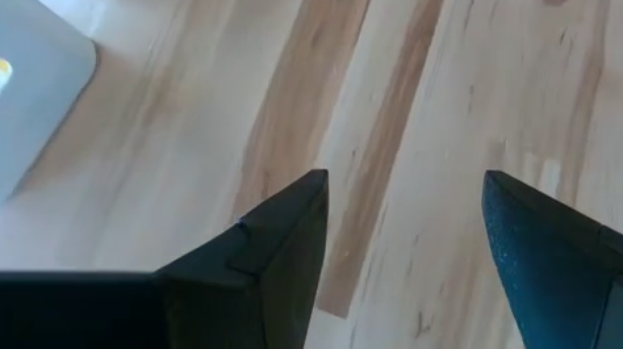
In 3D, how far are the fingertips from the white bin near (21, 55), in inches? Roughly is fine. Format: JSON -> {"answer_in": 9}
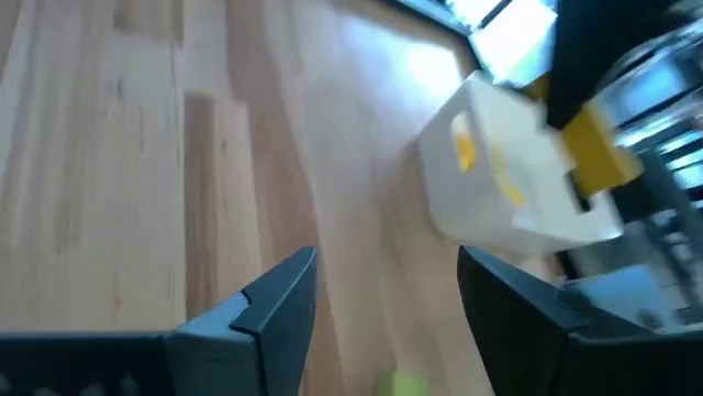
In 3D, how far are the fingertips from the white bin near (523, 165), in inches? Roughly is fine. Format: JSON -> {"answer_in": 17}
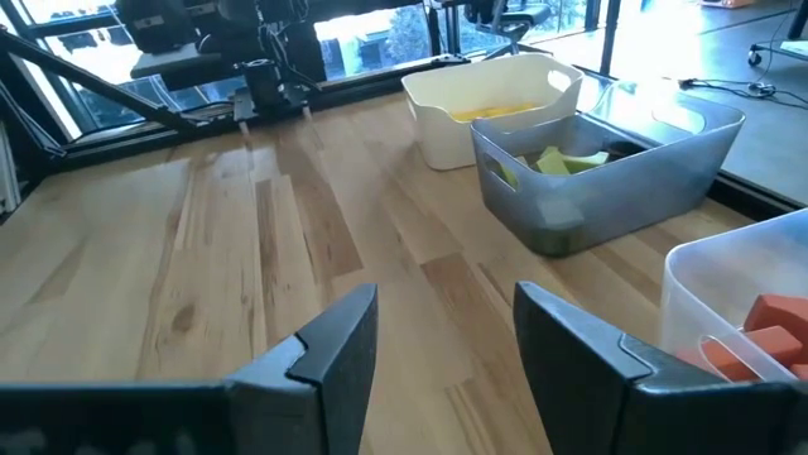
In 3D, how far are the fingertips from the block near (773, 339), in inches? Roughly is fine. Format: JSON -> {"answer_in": 8}
